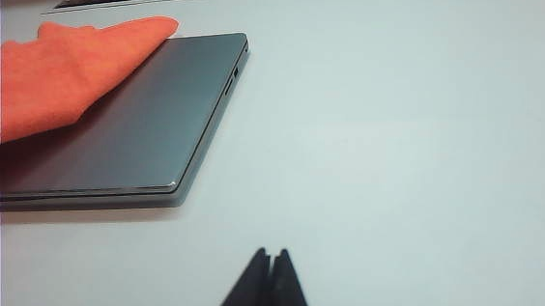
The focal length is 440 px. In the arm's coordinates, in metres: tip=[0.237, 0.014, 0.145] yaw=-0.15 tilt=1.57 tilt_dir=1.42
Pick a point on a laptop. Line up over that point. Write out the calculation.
Laptop: at (146, 118)
Where the gripper would land: below the picture
Gap right in the picture ~ -0.150 m
Gap up in the picture ~ 0.238 m
Picture right, in the arm's axes = (cos(yaw), sin(yaw)) = (cos(-0.15), sin(-0.15)) = (0.989, -0.149)
Picture up, in the arm's axes = (-sin(yaw), cos(yaw)) = (0.149, 0.989)
Move = gap right * picture right + gap up * picture up = -0.150 * (0.989, -0.149) + 0.238 * (0.149, 0.989) = (-0.113, 0.258) m
New position = tip + move = (0.237, 0.014) + (-0.113, 0.258) = (0.124, 0.272) m
Distance to move = sqrt((-0.113)**2 + 0.258**2) = 0.282 m
Lined up already (within 0.02 m)? 0.282 >= 0.02, so no
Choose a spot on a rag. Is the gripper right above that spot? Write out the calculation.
Rag: at (68, 69)
Where the gripper would land: below the picture
Gap right in the picture ~ -0.227 m
Gap up in the picture ~ 0.281 m
Picture right, in the arm's axes = (cos(yaw), sin(yaw)) = (cos(-0.15), sin(-0.15)) = (0.989, -0.149)
Picture up, in the arm's axes = (-sin(yaw), cos(yaw)) = (0.149, 0.989)
Move = gap right * picture right + gap up * picture up = -0.227 * (0.989, -0.149) + 0.281 * (0.149, 0.989) = (-0.183, 0.312) m
New position = tip + move = (0.237, 0.014) + (-0.183, 0.312) = (0.054, 0.326) m
Distance to move = sqrt((-0.183)**2 + 0.312**2) = 0.362 m
Lined up (within 0.02 m)? 0.362 >= 0.02, so no
